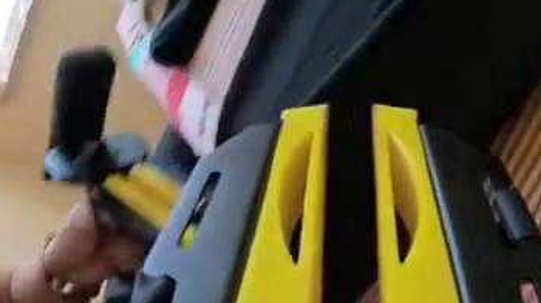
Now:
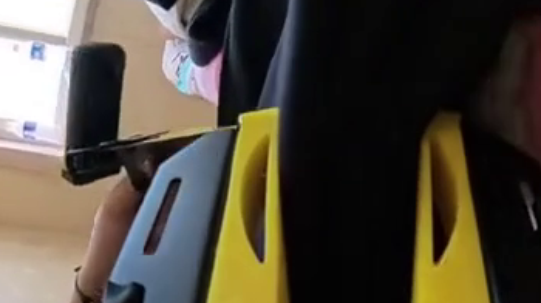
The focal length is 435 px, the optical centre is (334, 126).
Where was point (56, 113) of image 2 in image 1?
[4, 36]
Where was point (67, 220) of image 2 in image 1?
[0, 145]
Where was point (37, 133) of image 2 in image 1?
out of view
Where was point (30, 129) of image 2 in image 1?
out of view
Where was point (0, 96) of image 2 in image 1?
out of view
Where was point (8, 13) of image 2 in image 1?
out of view
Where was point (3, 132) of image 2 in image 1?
out of view
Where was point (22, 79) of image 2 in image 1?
out of view
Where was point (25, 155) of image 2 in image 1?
out of view
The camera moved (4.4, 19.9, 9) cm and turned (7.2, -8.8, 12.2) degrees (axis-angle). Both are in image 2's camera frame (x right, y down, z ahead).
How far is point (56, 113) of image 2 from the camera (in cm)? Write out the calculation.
Match in image 1: (4, 36)
Lens distortion: too large to triangulate
Depth ~ 216.4 cm
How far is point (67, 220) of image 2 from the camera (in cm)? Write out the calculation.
Match in image 1: (0, 145)
Lens distortion: too large to triangulate
Depth ~ 218.0 cm
